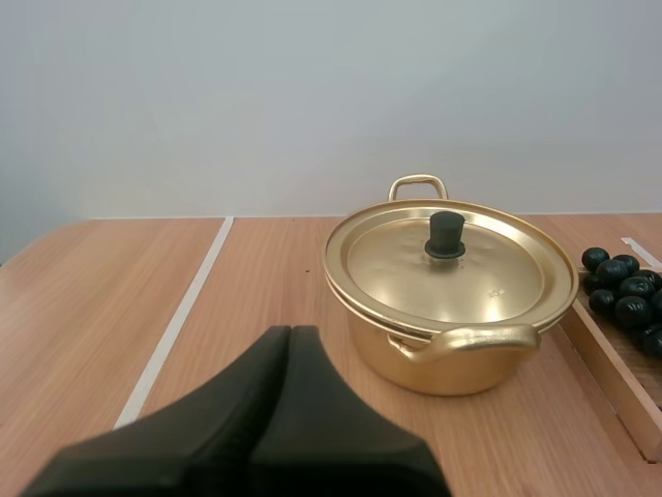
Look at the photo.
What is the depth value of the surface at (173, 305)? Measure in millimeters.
357 millimeters.

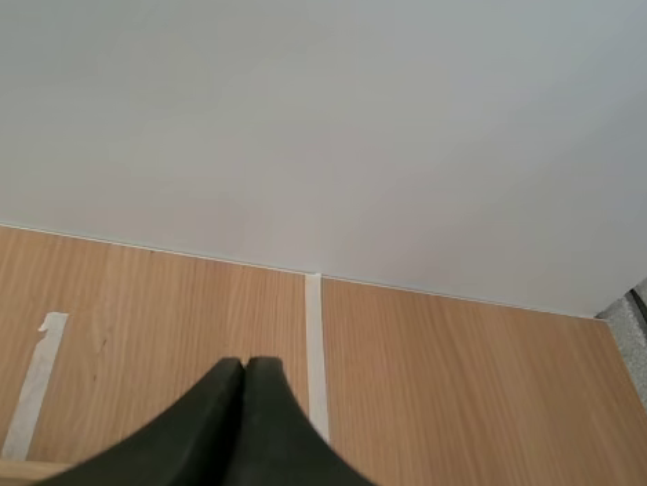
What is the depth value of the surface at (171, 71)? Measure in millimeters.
263 millimeters.

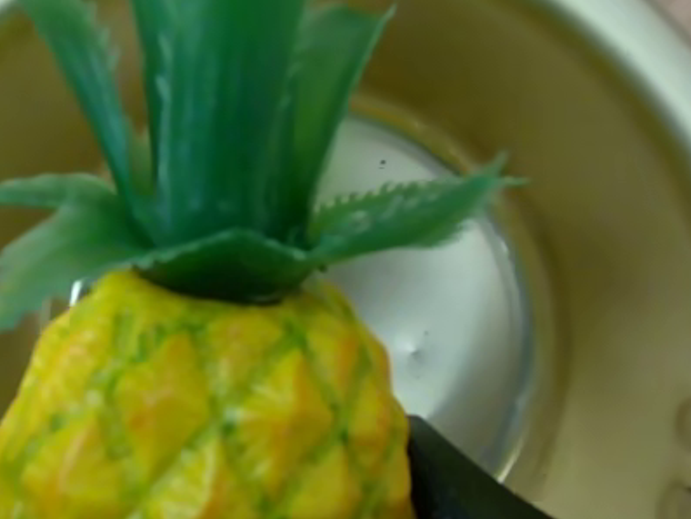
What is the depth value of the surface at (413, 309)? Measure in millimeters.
171 millimeters.

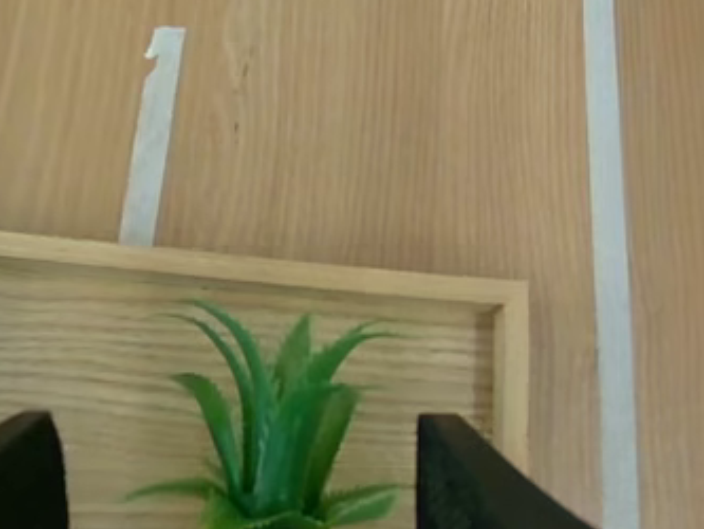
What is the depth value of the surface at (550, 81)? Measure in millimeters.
306 millimeters.

